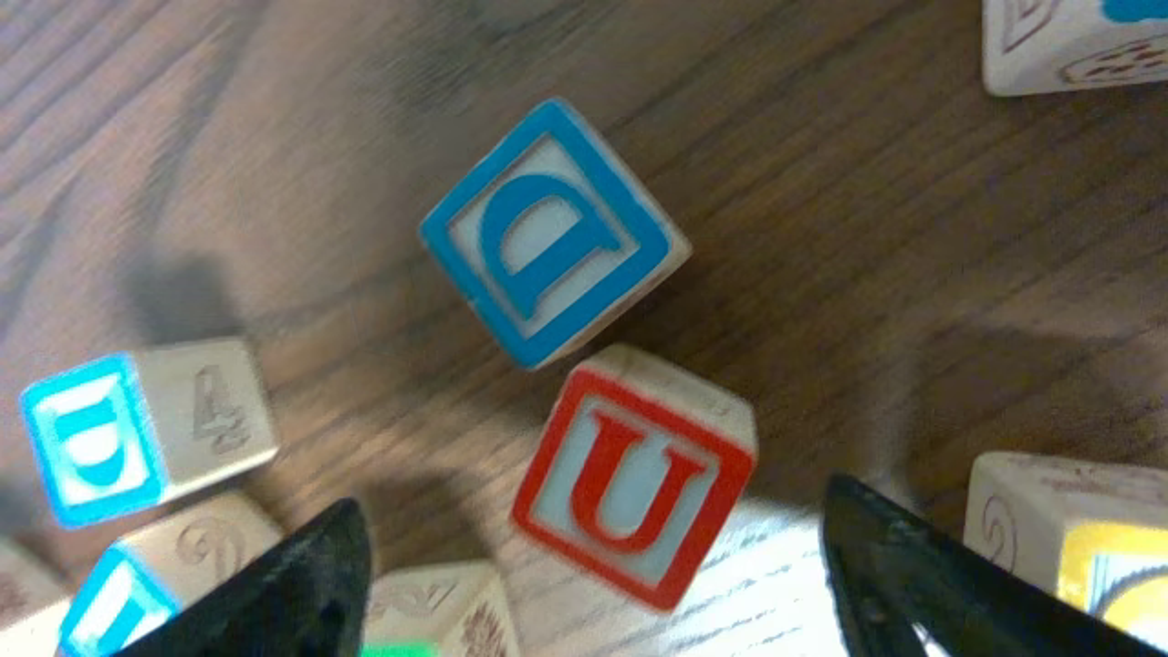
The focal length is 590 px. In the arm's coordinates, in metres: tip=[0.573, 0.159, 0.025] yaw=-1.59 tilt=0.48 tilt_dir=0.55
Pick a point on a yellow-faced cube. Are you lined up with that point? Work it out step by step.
Yellow-faced cube: pixel (1064, 517)
Where the gripper would land: (576, 542)
Offset right in the picture: about 0.066 m
Offset up in the picture: about 0.010 m
Picture right, in the arm's axes = (cos(yaw), sin(yaw)) = (cos(-1.59), sin(-1.59)) = (-0.019, -1.000)
Picture up, in the arm's axes = (-sin(yaw), cos(yaw)) = (1.000, -0.019)
Move = offset right * picture right + offset up * picture up = 0.066 * (-0.019, -1.000) + 0.010 * (1.000, -0.019) = (0.009, -0.066) m
Target = tip + move = (0.573, 0.159) + (0.009, -0.066) = (0.582, 0.093) m
Distance to move = sqrt(0.009^2 + (-0.066)^2) = 0.067 m
Lined up (within 0.02 m)? 0.067 >= 0.02, so no
